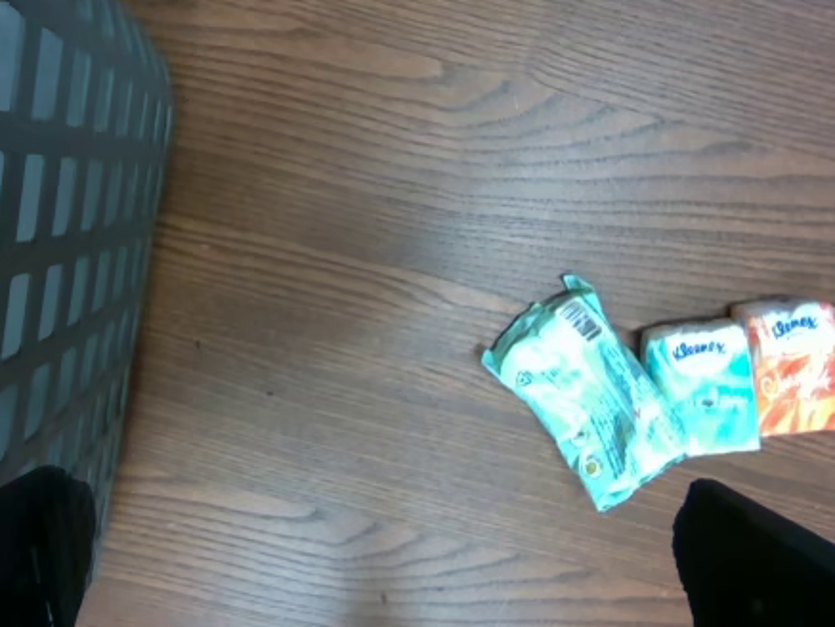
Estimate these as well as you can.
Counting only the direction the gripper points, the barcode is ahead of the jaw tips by 0.243 metres.
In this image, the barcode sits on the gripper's right.
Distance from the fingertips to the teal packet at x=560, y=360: 0.283 metres.
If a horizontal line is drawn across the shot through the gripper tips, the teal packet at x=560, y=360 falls above it.
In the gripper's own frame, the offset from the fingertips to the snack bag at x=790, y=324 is 0.234 metres to the right, 0.101 metres down and 0.235 metres forward.
